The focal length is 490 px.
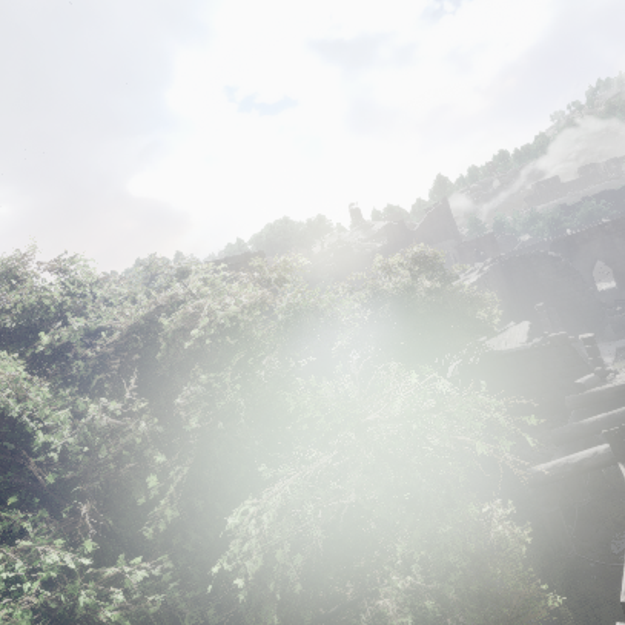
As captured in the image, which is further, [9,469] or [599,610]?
[599,610]

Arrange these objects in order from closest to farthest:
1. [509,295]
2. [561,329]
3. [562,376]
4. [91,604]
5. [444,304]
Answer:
[91,604] < [444,304] < [562,376] < [561,329] < [509,295]

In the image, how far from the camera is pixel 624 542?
11316 millimetres

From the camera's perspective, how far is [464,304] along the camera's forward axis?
57.0 feet

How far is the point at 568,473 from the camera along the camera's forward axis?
33.5 ft

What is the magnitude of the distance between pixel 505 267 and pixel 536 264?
7.18 feet

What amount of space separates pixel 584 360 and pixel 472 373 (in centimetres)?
421

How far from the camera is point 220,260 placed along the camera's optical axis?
21.2 m

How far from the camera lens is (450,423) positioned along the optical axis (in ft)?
18.9

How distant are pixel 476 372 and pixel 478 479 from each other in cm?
573

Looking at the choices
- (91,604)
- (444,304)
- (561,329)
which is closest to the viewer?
(91,604)

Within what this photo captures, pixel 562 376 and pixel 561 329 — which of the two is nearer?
pixel 562 376

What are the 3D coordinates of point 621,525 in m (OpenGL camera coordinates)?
(7.67, -5.25, -12.00)

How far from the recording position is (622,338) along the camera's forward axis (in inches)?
1212

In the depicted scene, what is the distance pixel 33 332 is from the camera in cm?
793

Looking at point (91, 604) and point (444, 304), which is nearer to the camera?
point (91, 604)

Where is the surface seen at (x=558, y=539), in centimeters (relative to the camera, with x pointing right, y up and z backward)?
(541, -494, -1070)

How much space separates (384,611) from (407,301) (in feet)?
47.9

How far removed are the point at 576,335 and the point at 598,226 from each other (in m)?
12.4

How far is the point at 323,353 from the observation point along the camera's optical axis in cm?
2720

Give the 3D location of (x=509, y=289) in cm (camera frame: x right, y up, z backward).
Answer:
(1502, 181, -3639)

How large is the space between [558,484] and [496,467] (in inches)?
208

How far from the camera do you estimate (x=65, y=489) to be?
208 inches
